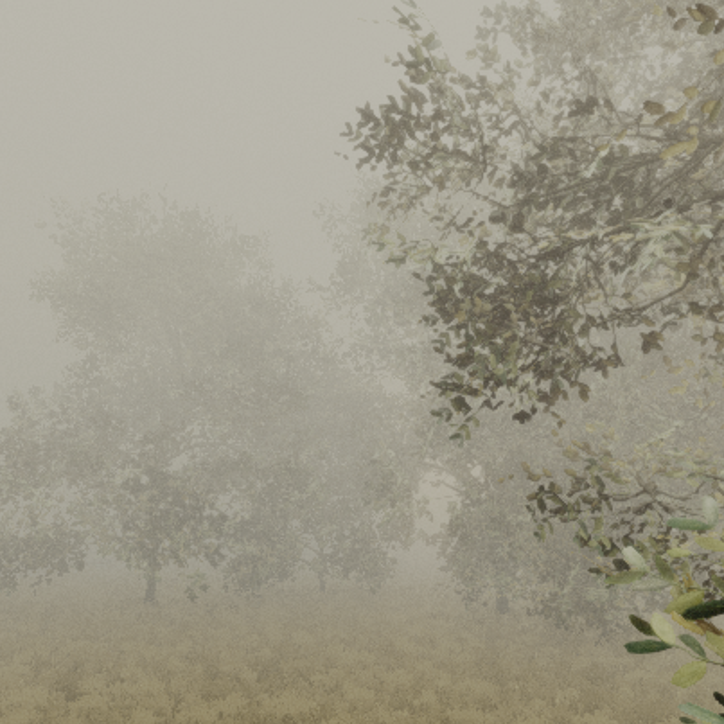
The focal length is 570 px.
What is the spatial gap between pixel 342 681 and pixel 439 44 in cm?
1200

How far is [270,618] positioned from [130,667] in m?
8.29

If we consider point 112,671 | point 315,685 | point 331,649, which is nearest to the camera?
point 315,685

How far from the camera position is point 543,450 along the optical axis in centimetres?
1844

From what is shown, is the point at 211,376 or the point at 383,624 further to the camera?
the point at 211,376

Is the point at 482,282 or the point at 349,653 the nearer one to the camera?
the point at 482,282

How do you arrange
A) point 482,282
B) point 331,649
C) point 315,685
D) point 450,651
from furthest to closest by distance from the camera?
point 450,651 > point 331,649 > point 315,685 > point 482,282

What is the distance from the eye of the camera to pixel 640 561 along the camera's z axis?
251 centimetres

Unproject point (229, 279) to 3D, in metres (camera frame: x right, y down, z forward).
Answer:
(-5.97, -3.74, 26.19)

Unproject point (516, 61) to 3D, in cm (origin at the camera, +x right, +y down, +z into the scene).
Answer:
(179, -346, 657)

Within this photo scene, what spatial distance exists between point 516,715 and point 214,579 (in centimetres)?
2784

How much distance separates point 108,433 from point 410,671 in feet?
54.8

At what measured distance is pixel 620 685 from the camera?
1172 cm

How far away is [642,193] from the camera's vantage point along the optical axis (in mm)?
5901

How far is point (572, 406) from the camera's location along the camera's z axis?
60.2 ft

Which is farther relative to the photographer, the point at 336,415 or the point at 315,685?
the point at 336,415

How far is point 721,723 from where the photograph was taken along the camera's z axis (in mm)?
1680

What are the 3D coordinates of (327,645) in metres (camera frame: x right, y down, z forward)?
(-0.93, 7.97, 16.19)

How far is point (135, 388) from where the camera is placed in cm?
2676

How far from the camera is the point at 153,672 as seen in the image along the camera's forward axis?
13.9 meters

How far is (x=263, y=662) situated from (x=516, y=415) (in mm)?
10721

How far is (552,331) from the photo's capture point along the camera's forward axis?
6.02 m

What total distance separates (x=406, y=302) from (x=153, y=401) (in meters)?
15.7
